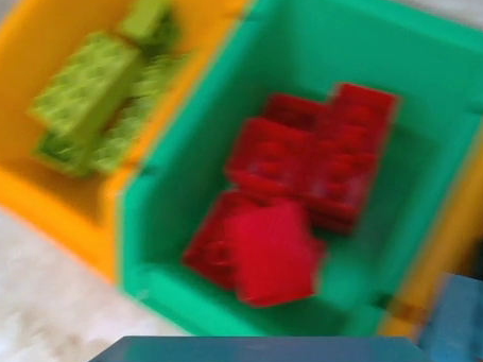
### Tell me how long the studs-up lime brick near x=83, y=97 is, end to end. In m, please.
I'd say 0.070 metres.

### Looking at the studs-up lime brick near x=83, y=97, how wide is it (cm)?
I'd put it at 3.9 centimetres.

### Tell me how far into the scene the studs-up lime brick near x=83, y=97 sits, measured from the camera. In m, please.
0.243 metres.

